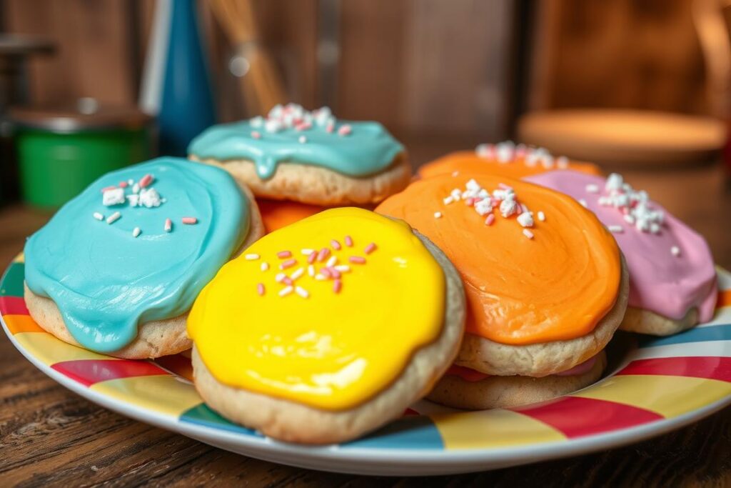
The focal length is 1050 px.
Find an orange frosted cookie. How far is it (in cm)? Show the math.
Position in the image: (521, 276)
Opposite edges: (442, 175), (598, 374)
Apparent span = √((598 − 442)² + (374 − 175)²) = 253 px
Actual span ≈ 7.5 cm
Depth = focal length × actual span ÷ apparent span = 1050 × 7.5 ÷ 253 = 31.1 cm
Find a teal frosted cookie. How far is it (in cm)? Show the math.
Position in the image: (137, 256)
Opposite edges: (40, 324), (238, 186)
Apparent span = √((238 − 40)² + (324 − 186)²) = 241 px
Actual span ≈ 7.3 cm
Depth = focal length × actual span ÷ apparent span = 1050 × 7.3 ÷ 241 = 31.8 cm
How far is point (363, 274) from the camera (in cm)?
28.6
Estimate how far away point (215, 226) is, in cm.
32.0
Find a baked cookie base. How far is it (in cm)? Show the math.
Position in the image: (357, 416)
Opposite edges: (238, 423), (460, 339)
Apparent span = √((460 − 238)² + (423 − 339)²) = 237 px
Actual span ≈ 6.0 cm
Depth = focal length × actual span ÷ apparent span = 1050 × 6.0 ÷ 237 = 26.6 cm
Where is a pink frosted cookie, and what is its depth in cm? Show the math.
Position in the image: (648, 252)
Opposite edges: (570, 171), (702, 321)
Apparent span = √((702 − 570)² + (321 − 171)²) = 200 px
Actual span ≈ 6.7 cm
Depth = focal length × actual span ÷ apparent span = 1050 × 6.7 ÷ 200 = 35.2 cm
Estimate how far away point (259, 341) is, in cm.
27.2
